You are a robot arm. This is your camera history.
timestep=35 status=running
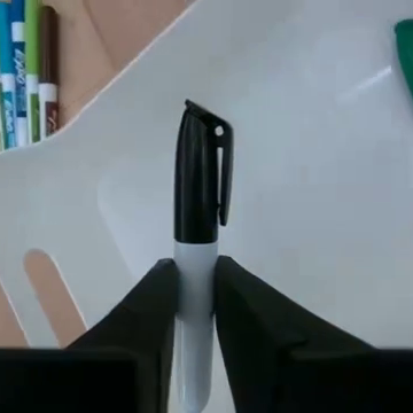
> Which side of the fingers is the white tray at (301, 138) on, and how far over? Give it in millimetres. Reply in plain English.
57 mm right or so.
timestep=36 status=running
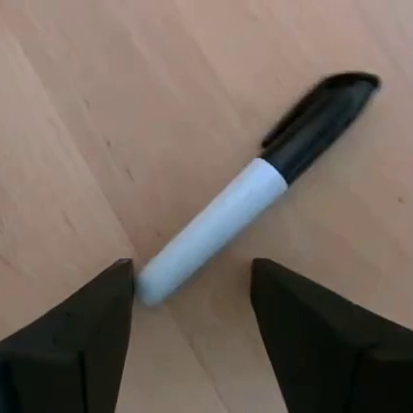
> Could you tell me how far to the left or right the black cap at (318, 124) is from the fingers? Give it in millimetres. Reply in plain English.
Just about 32 mm right.
